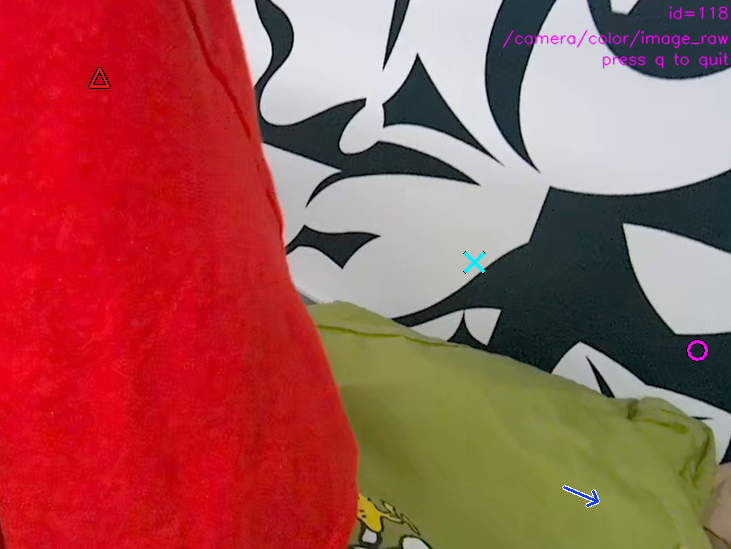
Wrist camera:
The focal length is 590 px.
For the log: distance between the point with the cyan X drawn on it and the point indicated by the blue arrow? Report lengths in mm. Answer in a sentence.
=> Measured point to point, the point with the cyan X drawn on it and the point indicated by the blue arrow are 233 millimetres apart.
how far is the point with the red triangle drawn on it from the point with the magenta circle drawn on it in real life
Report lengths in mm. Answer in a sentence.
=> From the point with the magenta circle drawn on it to the point with the red triangle drawn on it it is 503 millimetres.
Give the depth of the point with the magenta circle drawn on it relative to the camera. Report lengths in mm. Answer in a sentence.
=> Relative to the camera, the point with the magenta circle drawn on it sits at a depth of 508 millimetres.
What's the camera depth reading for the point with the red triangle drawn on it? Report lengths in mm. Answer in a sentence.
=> The image puts the point with the red triangle drawn on it at a depth of 94 millimetres.
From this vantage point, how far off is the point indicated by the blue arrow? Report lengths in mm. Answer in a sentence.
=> Judging by eye, the point indicated by the blue arrow is 398 millimetres from the camera.
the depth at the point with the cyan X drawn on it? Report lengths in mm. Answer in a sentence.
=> Seen from the camera, the point with the cyan X drawn on it lies at a depth of 582 millimetres.
